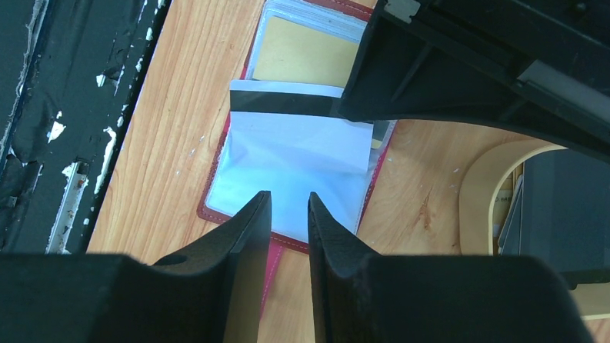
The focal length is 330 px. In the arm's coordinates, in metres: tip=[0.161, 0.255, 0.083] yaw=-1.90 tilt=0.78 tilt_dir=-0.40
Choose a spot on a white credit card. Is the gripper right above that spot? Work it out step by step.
White credit card: at (300, 138)
Spot straight below the gripper: (284, 178)
Offset right in the picture ~ 0.010 m
Offset up in the picture ~ 0.026 m
Picture right, in the arm's axes = (cos(yaw), sin(yaw)) = (cos(-1.90), sin(-1.90)) = (-0.323, -0.946)
Picture up, in the arm's axes = (-sin(yaw), cos(yaw)) = (0.946, -0.323)
Move = offset right * picture right + offset up * picture up = 0.010 * (-0.323, -0.946) + 0.026 * (0.946, -0.323) = (0.021, -0.018) m
Goal = tip + move = (0.161, 0.255) + (0.021, -0.018) = (0.182, 0.237) m
Length of the move = sqrt(0.021**2 + (-0.018)**2) = 0.028 m
Lined up (within 0.02 m)? 0.028 >= 0.02, so no
